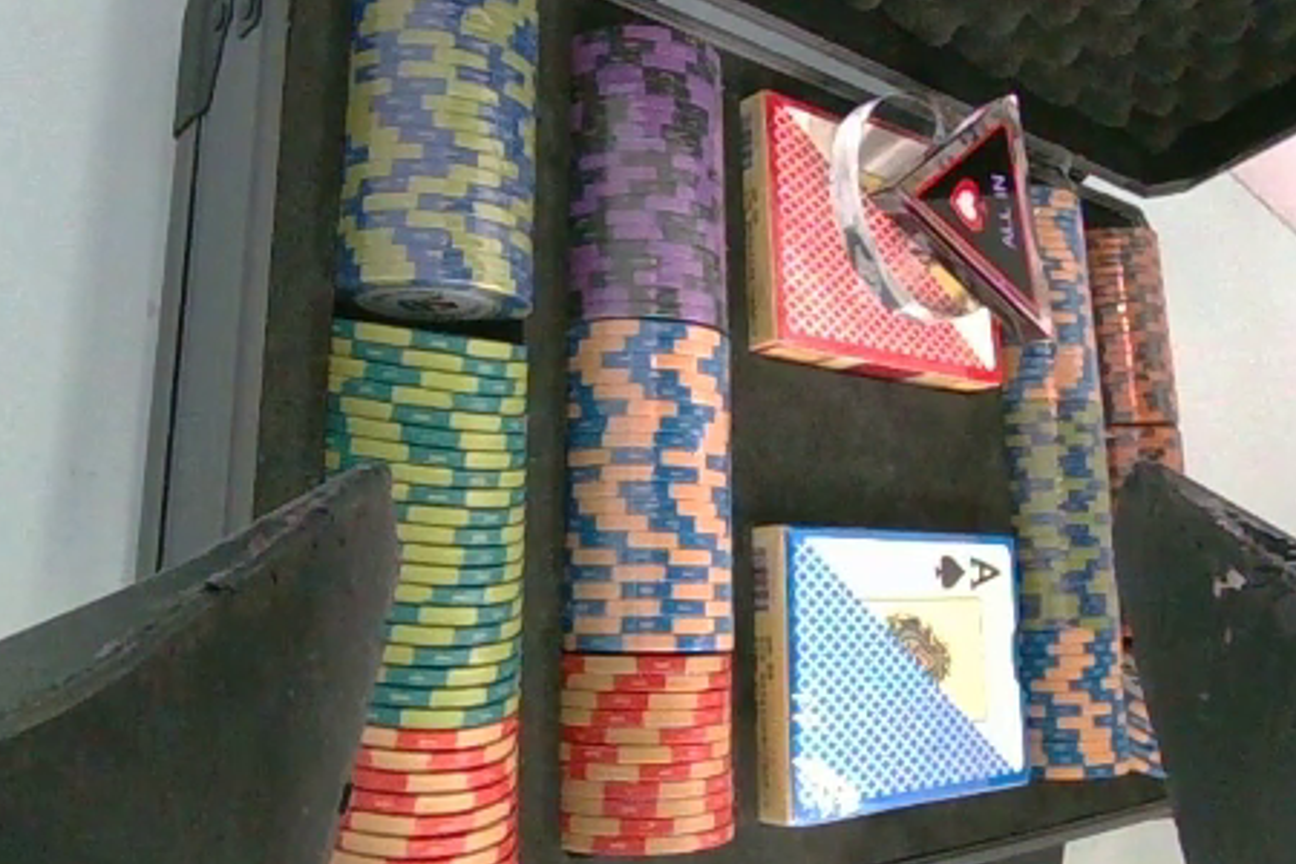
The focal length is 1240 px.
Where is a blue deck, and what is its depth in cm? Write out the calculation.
Pixel: (888, 666)
Edge pixels: (885, 530), (894, 809)
Size in pixels = √((894 - 885)² + (809 - 530)²) = 279 px
Real size ≈ 6.4 cm
Depth = focal length × real size / size in pixels = 1240 × 6.4 / 279 = 28.4 cm
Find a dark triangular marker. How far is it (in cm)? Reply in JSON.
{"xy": [983, 208], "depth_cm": 33.4}
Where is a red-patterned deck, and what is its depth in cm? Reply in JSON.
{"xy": [804, 263], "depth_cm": 30.3}
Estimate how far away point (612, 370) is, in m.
0.253
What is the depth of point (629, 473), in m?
0.249
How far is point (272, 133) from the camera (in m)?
0.221
